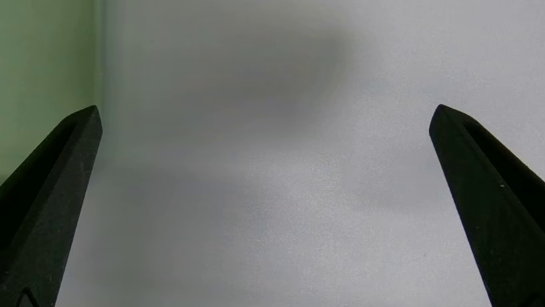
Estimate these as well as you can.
### I need to know which of pixel column 301, row 267 and pixel column 71, row 50 is farther from the camera. Reply in plain English.
That would be pixel column 301, row 267.

### Depth estimate for pixel column 201, row 81, please. Reply in plain English.
19.2 centimeters from the camera.

### What's the camera depth reading for pixel column 431, row 25? Reply in plain English.
Approximately 19.1 centimeters.

### Could you estimate how far pixel column 33, row 117 is from the camera? Reply in plain English.
19.0 centimeters from the camera.

### Depth of pixel column 128, row 185 from the viewer? Reply in plain English.
Approximately 20.1 centimeters.

